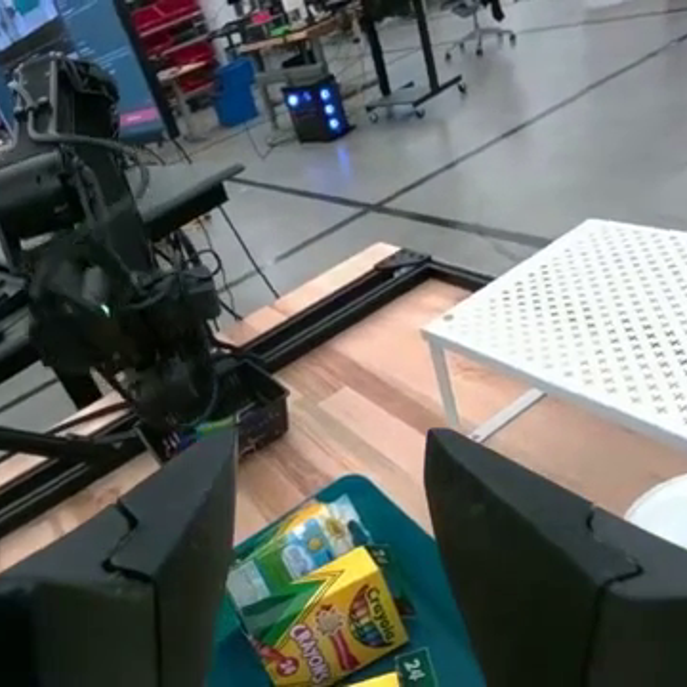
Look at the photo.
Is the crayon box at (319,592) beyond where the jaws end up after a 0.11 metres advance along their pointing direction?
=> yes
